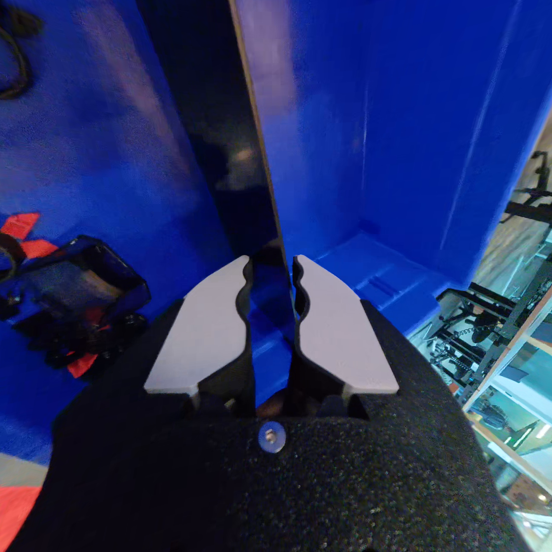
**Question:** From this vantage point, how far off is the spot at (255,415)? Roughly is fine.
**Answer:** 15 centimeters

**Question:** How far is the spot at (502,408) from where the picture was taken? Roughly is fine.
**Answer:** 479 centimeters

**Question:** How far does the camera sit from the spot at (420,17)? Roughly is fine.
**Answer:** 13 centimeters

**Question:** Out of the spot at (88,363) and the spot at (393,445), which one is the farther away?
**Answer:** the spot at (88,363)

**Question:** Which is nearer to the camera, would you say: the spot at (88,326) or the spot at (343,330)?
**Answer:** the spot at (343,330)

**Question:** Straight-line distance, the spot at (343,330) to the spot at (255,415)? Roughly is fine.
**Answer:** 10 centimeters

